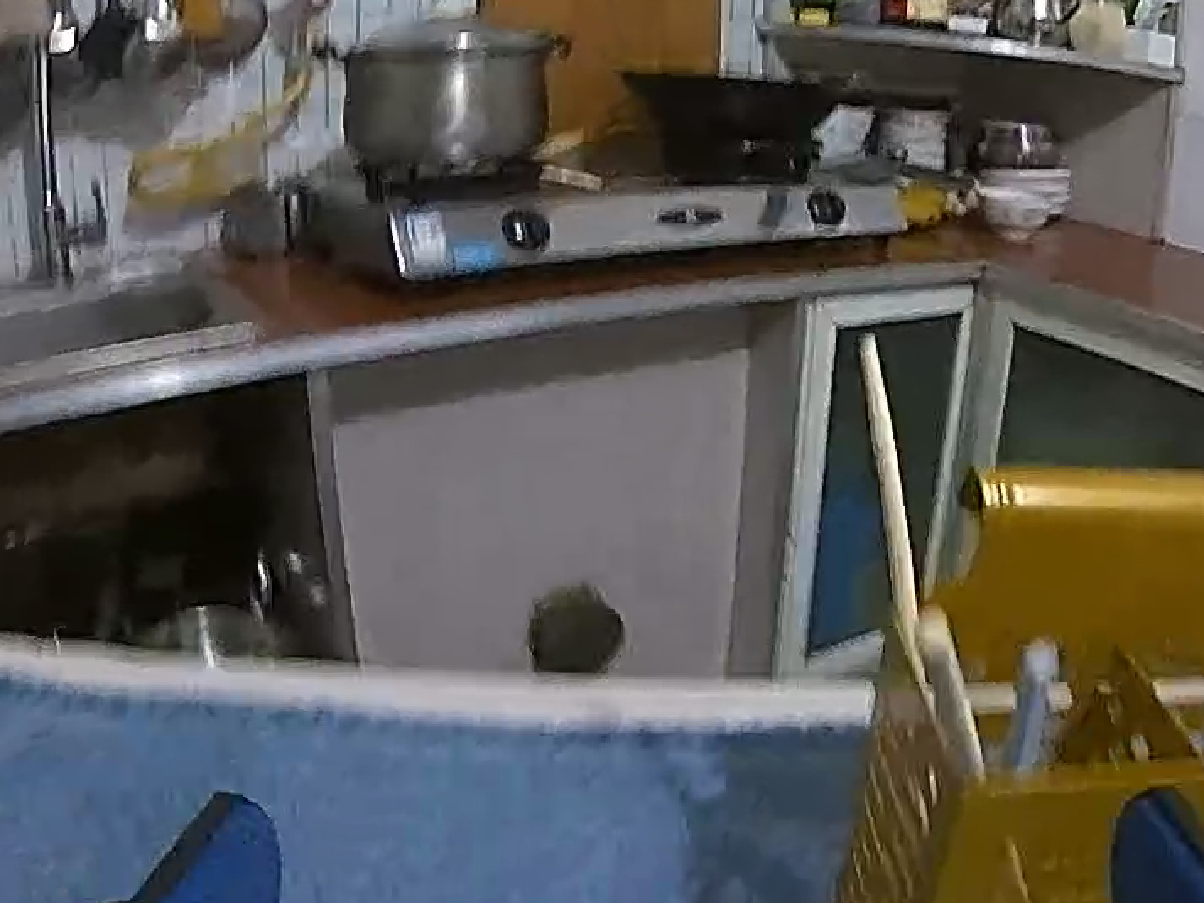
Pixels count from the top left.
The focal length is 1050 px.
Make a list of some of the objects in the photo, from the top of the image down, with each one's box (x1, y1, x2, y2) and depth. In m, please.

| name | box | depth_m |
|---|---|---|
| silver cooking pot | [331, 17, 569, 176] | 1.059 |
| silver gas stove | [314, 167, 907, 282] | 1.044 |

